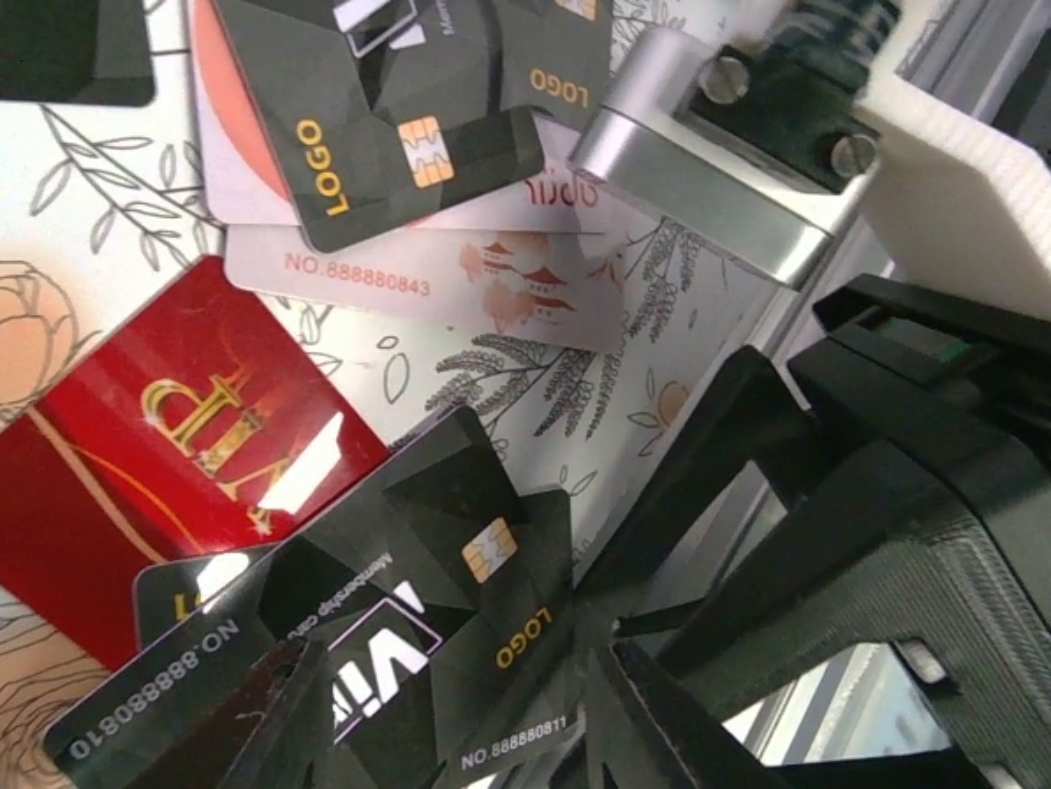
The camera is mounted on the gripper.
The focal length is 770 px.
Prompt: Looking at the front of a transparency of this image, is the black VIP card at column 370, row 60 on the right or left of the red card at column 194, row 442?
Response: Right

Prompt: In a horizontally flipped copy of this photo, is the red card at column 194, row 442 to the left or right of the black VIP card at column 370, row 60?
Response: Right

